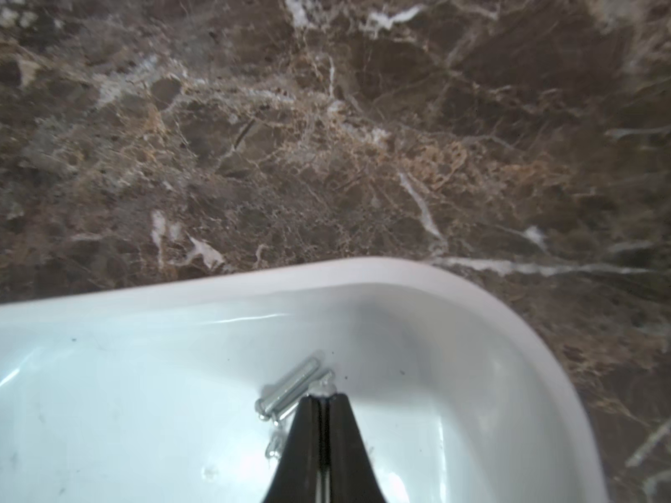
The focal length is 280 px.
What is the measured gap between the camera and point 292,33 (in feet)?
0.474

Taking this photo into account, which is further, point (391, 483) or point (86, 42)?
point (86, 42)

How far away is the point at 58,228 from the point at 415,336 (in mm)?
191

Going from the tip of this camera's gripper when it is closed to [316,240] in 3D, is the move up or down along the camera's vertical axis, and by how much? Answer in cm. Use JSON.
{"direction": "up", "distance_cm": 5.6}

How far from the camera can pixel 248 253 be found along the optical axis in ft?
0.452

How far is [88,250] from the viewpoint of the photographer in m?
0.141

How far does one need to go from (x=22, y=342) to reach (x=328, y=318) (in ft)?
0.523

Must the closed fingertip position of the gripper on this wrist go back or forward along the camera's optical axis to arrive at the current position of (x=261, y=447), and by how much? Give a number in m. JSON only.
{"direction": "forward", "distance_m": 0.034}

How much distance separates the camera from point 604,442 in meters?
0.126

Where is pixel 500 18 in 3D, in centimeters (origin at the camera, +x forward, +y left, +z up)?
(14.1, -7.8, 10.4)

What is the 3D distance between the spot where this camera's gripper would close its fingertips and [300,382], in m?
0.037

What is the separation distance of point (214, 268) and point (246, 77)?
0.306 feet

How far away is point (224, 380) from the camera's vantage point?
0.432 ft

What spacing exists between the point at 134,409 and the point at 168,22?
0.619 ft

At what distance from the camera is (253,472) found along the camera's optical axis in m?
0.129

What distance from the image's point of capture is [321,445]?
0.080 m

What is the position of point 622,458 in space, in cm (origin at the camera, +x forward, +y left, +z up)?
(12.6, -12.0, -8.1)

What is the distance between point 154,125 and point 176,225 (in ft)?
0.170

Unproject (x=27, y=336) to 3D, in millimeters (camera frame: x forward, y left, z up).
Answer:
(137, 161, -41)

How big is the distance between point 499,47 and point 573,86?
37 millimetres

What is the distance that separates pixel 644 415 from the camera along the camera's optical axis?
0.415 ft

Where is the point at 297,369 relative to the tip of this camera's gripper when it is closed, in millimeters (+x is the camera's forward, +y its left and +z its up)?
(36, 13, -1)

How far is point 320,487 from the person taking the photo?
0.232 ft
